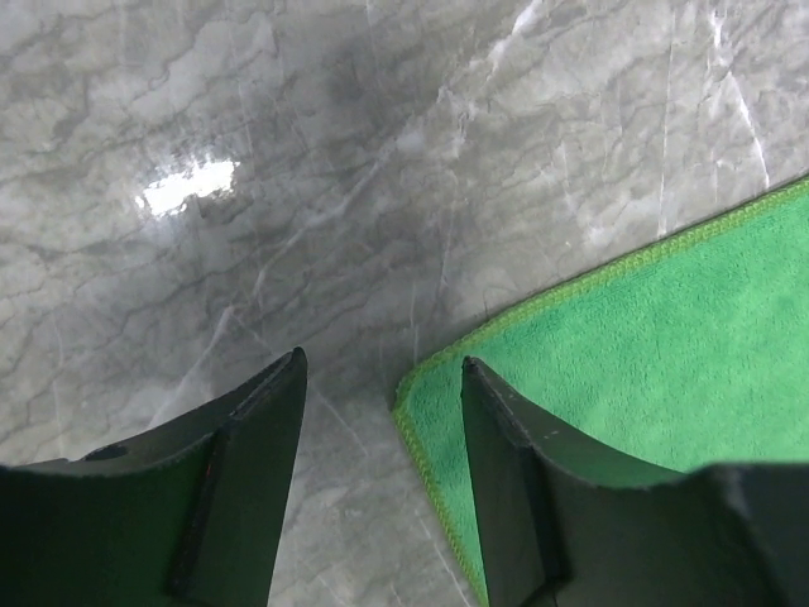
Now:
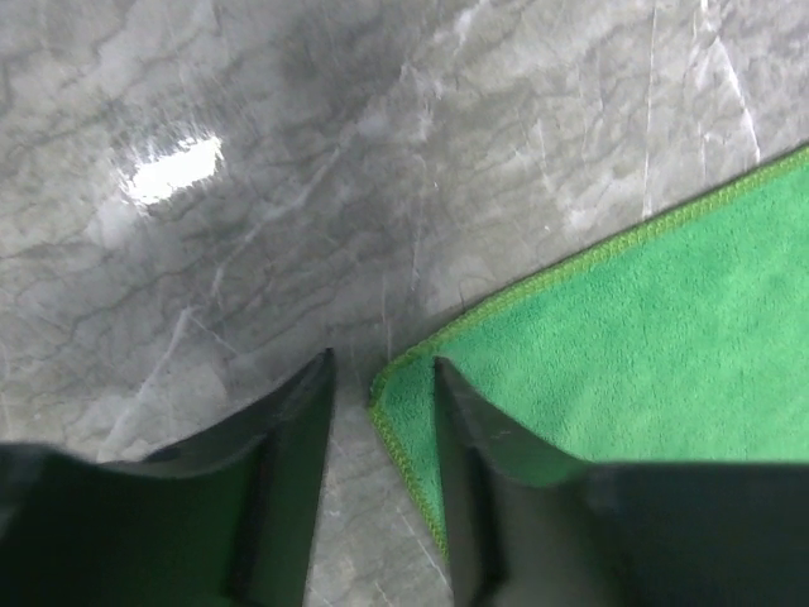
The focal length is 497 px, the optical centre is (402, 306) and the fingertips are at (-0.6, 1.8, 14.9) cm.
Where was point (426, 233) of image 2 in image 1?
[455, 244]
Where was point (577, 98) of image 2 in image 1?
[598, 123]
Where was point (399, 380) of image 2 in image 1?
[423, 383]
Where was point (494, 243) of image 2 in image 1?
[518, 256]
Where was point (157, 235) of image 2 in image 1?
[207, 237]
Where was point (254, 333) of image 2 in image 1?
[290, 332]
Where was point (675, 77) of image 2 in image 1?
[690, 107]
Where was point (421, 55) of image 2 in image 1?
[457, 79]
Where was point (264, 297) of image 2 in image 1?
[302, 299]
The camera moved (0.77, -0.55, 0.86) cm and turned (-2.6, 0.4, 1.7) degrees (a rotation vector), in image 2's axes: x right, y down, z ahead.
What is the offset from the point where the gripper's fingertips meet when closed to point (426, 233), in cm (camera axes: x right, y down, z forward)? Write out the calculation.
In image 1: (455, 244)
Lens distortion: small
With the camera's turn undone = (455, 244) rotated by (2.6, -0.4, -1.7) degrees = (450, 219)
Shift in x = 450 - 426 = 24 px
Pixels from centre = 450 - 402 = 48 px
Depth = (focal length * move right - pixels from centre * move ahead) / shift = (497 * 0.77 - 48 * 0.86) / 24 = (382.69 - 41.28) / 24 = 341.41 / 24 = 14.2 cm
Right of the camera = (x - centre x) * depth / focal length = (426 - 402) * 14.2 / 497 = 0.7 cm
Down from the camera = (y - centre y) * depth / focal length = (233 - 306) * 14.2 / 497 = -2.1 cm
Offset = (right, down, depth) - fingertips = (0.7, -2.1, 14.2) - (-0.6, 1.8, 14.9) = (1.3, -3.9, -0.7) cm
If I closed now, would that point be between the fingertips? no
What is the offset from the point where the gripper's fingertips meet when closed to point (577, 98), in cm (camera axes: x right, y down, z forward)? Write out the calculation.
In image 1: (598, 123)
Lens distortion: small
With the camera's turn undone = (598, 123) rotated by (2.6, -0.4, -1.7) degrees = (592, 92)
Shift in x = 592 - 577 = 15 px
Pixels from centre = 592 - 402 = 190 px
Depth = (focal length * move right - pixels from centre * move ahead) / shift = (497 * 0.77 - 190 * 0.86) / 15 = (382.69 - 163.4) / 15 = 219.29 / 15 = 14.6 cm
Right of the camera = (x - centre x) * depth / focal length = (577 - 402) * 14.6 / 497 = 5.1 cm
Down from the camera = (y - centre y) * depth / focal length = (98 - 306) * 14.6 / 497 = -6.1 cm
Offset = (right, down, depth) - fingertips = (5.1, -6.1, 14.6) - (-0.6, 1.8, 14.9) = (5.7, -7.9, -0.3) cm
If I closed now, would that point be between the fingertips? no
